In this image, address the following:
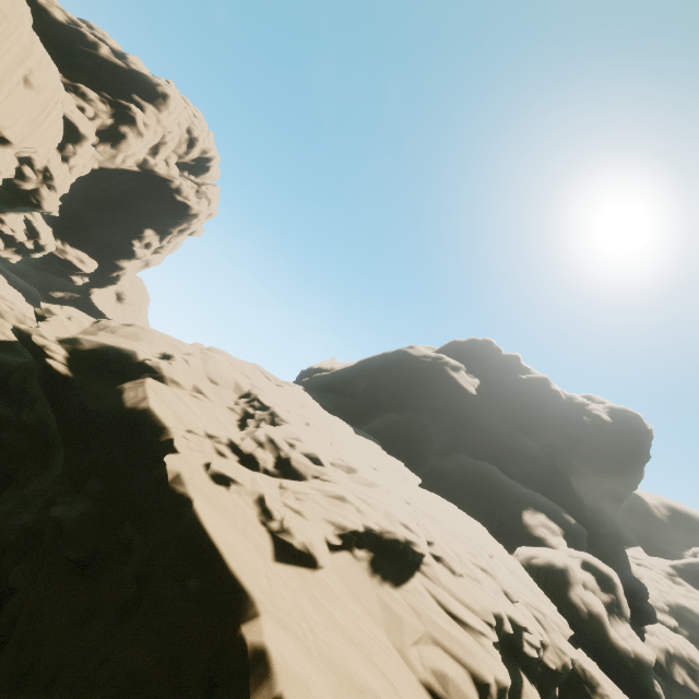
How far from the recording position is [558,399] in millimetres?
54688

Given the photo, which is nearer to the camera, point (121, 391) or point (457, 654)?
point (457, 654)

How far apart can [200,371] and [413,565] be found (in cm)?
1236

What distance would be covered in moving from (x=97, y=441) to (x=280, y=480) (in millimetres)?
6390

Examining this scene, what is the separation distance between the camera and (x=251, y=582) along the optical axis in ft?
25.7

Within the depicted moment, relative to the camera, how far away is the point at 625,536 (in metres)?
43.1

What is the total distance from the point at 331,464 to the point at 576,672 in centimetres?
1491

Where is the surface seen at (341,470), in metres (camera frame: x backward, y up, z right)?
(-16.25, -5.61, -0.38)

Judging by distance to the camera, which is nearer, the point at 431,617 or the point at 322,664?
the point at 322,664

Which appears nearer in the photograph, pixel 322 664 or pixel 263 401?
pixel 322 664

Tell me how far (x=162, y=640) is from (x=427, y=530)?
975 cm

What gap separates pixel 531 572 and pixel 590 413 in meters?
37.4

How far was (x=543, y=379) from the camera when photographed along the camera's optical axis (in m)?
57.1

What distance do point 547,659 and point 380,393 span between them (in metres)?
35.7

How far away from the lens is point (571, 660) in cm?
1499

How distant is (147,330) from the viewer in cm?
1947

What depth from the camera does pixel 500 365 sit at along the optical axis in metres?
61.3

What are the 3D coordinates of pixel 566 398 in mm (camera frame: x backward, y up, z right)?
(-55969, -7783, 34718)

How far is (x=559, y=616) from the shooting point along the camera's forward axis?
17.2 meters

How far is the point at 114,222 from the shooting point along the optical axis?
179 feet

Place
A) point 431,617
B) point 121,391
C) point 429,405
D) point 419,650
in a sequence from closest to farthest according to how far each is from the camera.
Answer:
1. point 419,650
2. point 431,617
3. point 121,391
4. point 429,405

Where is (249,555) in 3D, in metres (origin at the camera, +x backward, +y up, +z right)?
(-8.73, -5.14, -2.50)

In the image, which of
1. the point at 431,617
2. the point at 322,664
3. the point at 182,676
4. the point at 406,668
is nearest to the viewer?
the point at 182,676
